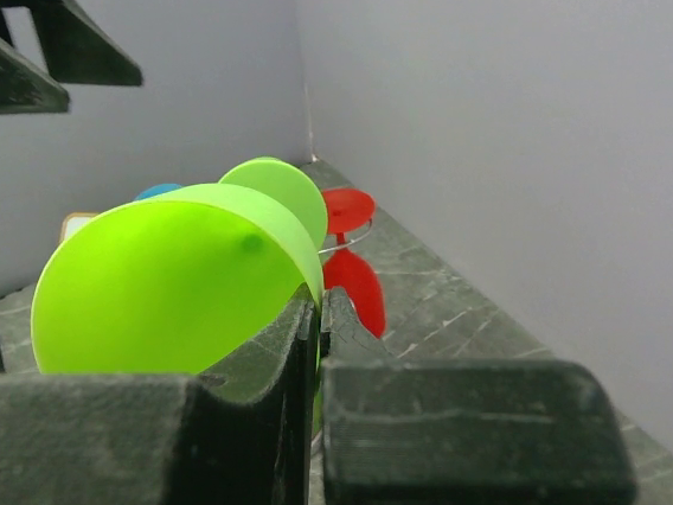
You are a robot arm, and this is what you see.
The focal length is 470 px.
<question>I'd like the distance from the camera to the spot at pixel (12,289). (in centimetres)</question>
<answer>Around 86.7 centimeters.</answer>
<question>What's the depth to the spot at pixel (418,132), in centimetres?</question>
<answer>Around 75.2 centimeters.</answer>
<question>Need depth of the spot at pixel (270,350) from the camera. (in centimetres)</question>
<answer>Around 9.1 centimeters.</answer>
<question>Which is further off, the spot at pixel (50,48) or the spot at pixel (316,31)?</question>
<answer>The spot at pixel (316,31).</answer>
<question>Is the spot at pixel (295,117) farther from the camera than the spot at pixel (8,183)? Reply YES or NO.</question>
<answer>YES.</answer>
